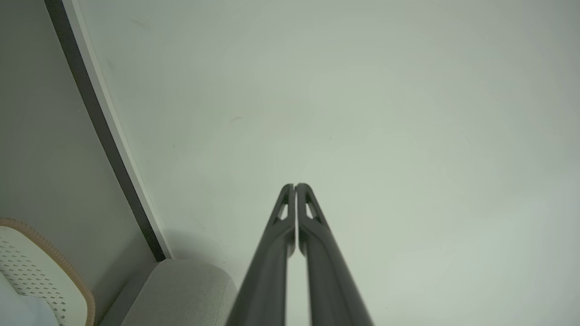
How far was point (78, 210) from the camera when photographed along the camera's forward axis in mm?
518

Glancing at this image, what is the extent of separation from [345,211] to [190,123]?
1.709 ft

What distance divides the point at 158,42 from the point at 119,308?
67.2 cm

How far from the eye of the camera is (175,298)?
58.1cm

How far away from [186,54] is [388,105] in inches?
18.97

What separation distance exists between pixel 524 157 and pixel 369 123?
465 millimetres

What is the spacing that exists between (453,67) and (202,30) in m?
0.560

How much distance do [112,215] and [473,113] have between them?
3.336ft

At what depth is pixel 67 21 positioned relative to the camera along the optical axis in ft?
1.429

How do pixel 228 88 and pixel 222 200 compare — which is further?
pixel 222 200

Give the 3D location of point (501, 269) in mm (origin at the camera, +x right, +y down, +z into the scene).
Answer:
(837, 379, 827)

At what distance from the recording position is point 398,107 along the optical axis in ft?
1.766

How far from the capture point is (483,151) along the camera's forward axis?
0.589m

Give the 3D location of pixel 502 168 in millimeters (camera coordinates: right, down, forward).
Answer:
(613, -13, 611)

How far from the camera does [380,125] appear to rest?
56.3cm

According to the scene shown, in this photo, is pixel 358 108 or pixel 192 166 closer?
pixel 358 108

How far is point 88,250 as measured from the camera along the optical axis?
0.544 m

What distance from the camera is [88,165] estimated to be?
0.547 m

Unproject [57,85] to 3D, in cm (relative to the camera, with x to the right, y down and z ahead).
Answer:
(-51.3, -19.5, 46.3)

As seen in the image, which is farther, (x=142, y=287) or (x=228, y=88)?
(x=142, y=287)

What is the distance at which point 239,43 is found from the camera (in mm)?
469

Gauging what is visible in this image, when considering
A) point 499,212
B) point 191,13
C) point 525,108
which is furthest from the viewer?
point 499,212

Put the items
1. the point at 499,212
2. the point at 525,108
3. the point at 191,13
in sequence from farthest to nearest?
the point at 499,212, the point at 525,108, the point at 191,13
